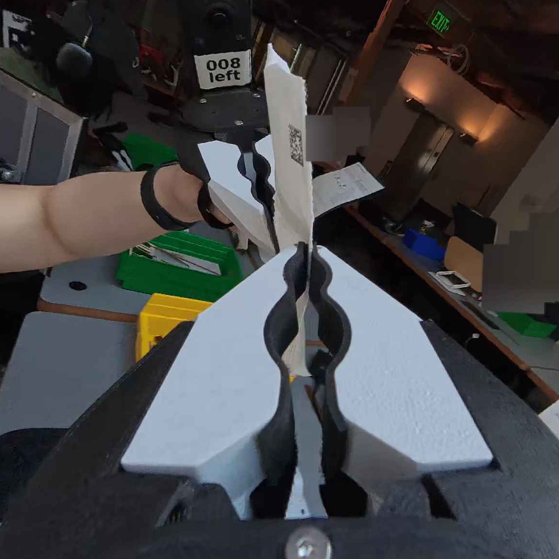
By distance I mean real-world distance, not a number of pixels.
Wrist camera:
### So how far is the point at (533, 446) from the point at (7, 484)? Tell me briefly.
They're about 634 millimeters apart.

### Where along the depth axis is the point at (337, 239), counting from the camera? Tell me briefly.
About 4027 millimeters.

### For this image, determine the depth of the point at (278, 213). Tell me briefly.
Its depth is about 165 millimeters.

### The point at (186, 245) is less than 2400 millimeters from camera, true? (Y/N)
Y.

### Find the distance between the point at (119, 454) and the camera. Tell me briefly.
The depth is 69 millimeters.

### Distance of the point at (533, 446) from the lens? Tell me briefly.
63 millimeters.

